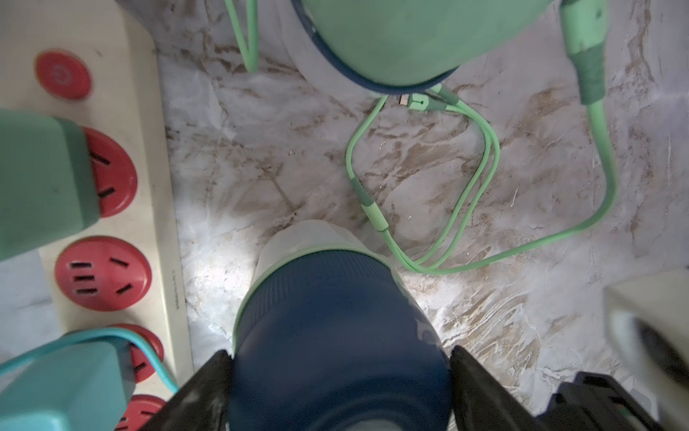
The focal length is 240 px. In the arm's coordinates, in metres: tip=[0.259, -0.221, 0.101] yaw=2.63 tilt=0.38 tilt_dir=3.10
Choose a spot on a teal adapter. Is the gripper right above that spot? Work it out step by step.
Teal adapter: at (64, 388)
Where the gripper would land: (299, 261)
Offset right in the picture ~ -0.098 m
Offset up in the picture ~ -0.003 m
Picture right, in the arm's axes = (cos(yaw), sin(yaw)) = (cos(2.63), sin(2.63)) = (-0.872, 0.490)
Picture up, in the arm's axes = (-sin(yaw), cos(yaw)) = (-0.490, -0.872)
Move = offset right * picture right + offset up * picture up = -0.098 * (-0.872, 0.490) + (-0.003) * (-0.490, -0.872) = (0.087, -0.045) m
Target = tip + move = (0.259, -0.221) + (0.087, -0.045) = (0.346, -0.266) m
Length of the move = sqrt(0.087**2 + (-0.045)**2) = 0.098 m
Lined up (within 0.02 m)? 0.098 >= 0.02, so no
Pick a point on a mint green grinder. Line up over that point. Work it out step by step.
Mint green grinder: at (391, 37)
Where the gripper would land: (299, 261)
Offset right in the picture ~ 0.015 m
Offset up in the picture ~ 0.102 m
Picture right, in the arm's axes = (cos(yaw), sin(yaw)) = (cos(2.63), sin(2.63)) = (-0.872, 0.490)
Picture up, in the arm's axes = (-sin(yaw), cos(yaw)) = (-0.490, -0.872)
Move = offset right * picture right + offset up * picture up = 0.015 * (-0.872, 0.490) + 0.102 * (-0.490, -0.872) = (-0.063, -0.082) m
Target = tip + move = (0.259, -0.221) + (-0.063, -0.082) = (0.196, -0.303) m
Length of the move = sqrt((-0.063)**2 + (-0.082)**2) = 0.103 m
Lined up already (within 0.02 m)? 0.103 >= 0.02, so no
